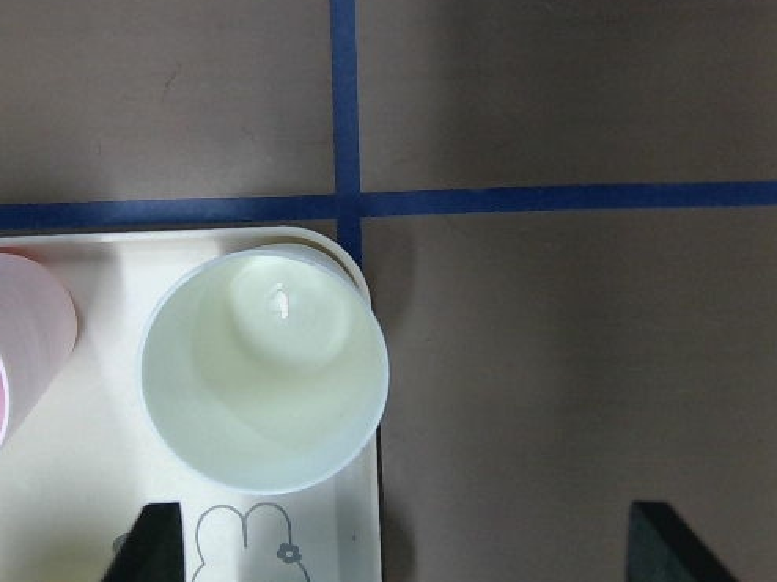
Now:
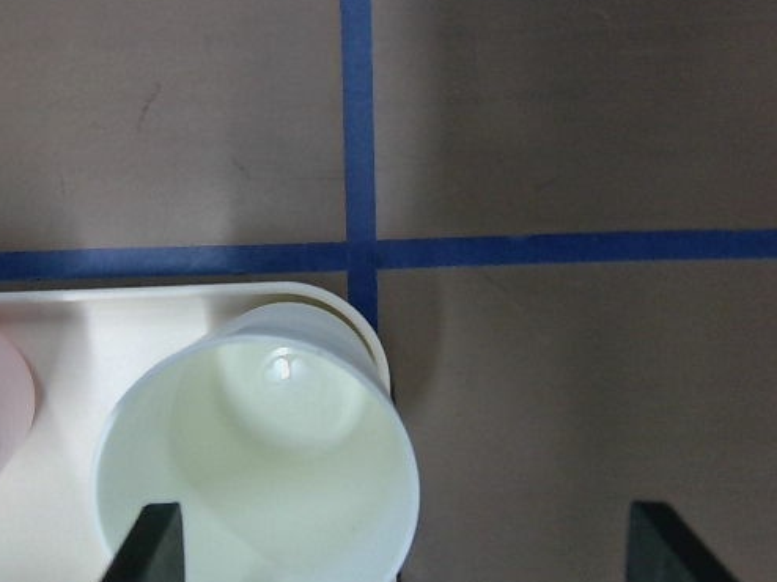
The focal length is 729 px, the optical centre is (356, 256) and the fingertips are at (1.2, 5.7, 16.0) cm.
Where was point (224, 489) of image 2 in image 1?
[235, 393]
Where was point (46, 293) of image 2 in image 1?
[86, 235]
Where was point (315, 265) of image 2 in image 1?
[309, 213]
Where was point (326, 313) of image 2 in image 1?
[318, 252]
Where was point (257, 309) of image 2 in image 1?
[261, 247]
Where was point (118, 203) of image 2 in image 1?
[146, 162]
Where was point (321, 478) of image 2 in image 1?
[314, 389]
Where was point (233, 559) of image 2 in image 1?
[242, 440]
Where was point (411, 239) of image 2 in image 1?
[389, 192]
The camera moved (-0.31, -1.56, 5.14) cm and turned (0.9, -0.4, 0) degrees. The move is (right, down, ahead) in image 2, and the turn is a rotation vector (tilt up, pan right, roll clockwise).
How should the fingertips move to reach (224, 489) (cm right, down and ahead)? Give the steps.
Same point in image 1: (235, 393)
Lens distortion: small
With the camera's turn undone = (235, 393) rotated by (-0.9, 0.4, 0) degrees = (240, 405)
Disparity in y = 405 − 489 = -84 px
Pixels from centre = 405 − 256 = 149 px
Depth = (focal length × move down − pixels from centre × move ahead) ÷ disparity = (729 × (-1.56) − 149 × 5.14) ÷ (-84) = (-1137.24 − 765.86) ÷ (-84) = -1903.1 ÷ (-84) = 22.7 cm
Right of the camera = (x − centre x) × depth ÷ focal length = (224 − 356) × 22.7 ÷ 729 = -4.1 cm
Down from the camera = (y − centre y) × depth ÷ focal length = (489 − 256) × 22.7 ÷ 729 = 7.3 cm
Offset = (right, down, depth) − fingertips = (-4.1, 7.3, 22.7) − (1.2, 5.7, 16.0) = (-5.3, 1.6, 6.7) cm
Would the fingertips close on that exact spot? no
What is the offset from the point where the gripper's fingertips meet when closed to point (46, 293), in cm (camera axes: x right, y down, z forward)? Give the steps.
Same point in image 1: (86, 235)
Lens distortion: small
With the camera's turn undone = (86, 235) rotated by (-0.9, 0.4, 0) degrees = (92, 246)
Disparity in y = 246 − 293 = -47 px
Pixels from centre = 246 − 256 = -10 px
Depth = (focal length × move down − pixels from centre × move ahead) ÷ disparity = (729 × (-1.56) − (-10) × 5.14) ÷ (-47) = (-1137.24 − (-51.4)) ÷ (-47) = -1085.84 ÷ (-47) = 23.1 cm
Right of the camera = (x − centre x) × depth ÷ focal length = (46 − 356) × 23.1 ÷ 729 = -9.8 cm
Down from the camera = (y − centre y) × depth ÷ focal length = (293 − 256) × 23.1 ÷ 729 = 1.2 cm
Offset = (right, down, depth) − fingertips = (-9.8, 1.2, 23.1) − (1.2, 5.7, 16.0) = (-11.0, -4.5, 7.1) cm
Would the fingertips close on that exact spot? no
